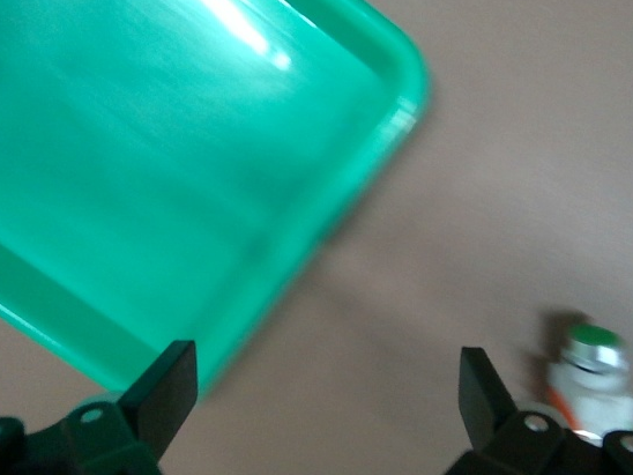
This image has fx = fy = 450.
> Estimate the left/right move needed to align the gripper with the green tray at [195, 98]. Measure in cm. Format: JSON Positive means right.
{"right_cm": -7.8}
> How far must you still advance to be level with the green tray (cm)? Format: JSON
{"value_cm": 9.0}
